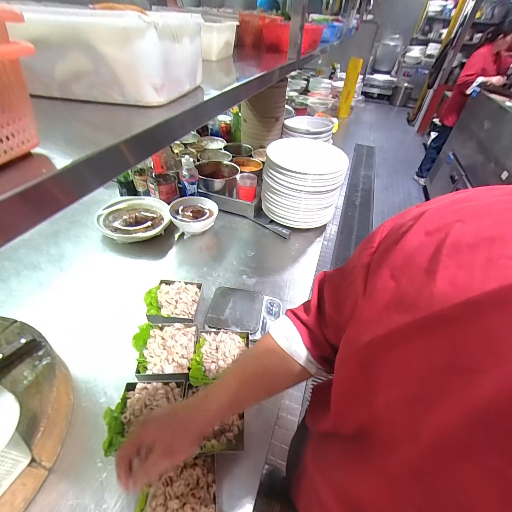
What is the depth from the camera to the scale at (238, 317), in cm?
74.3
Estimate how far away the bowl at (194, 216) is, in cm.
102.3
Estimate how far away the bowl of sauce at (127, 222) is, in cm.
101.7
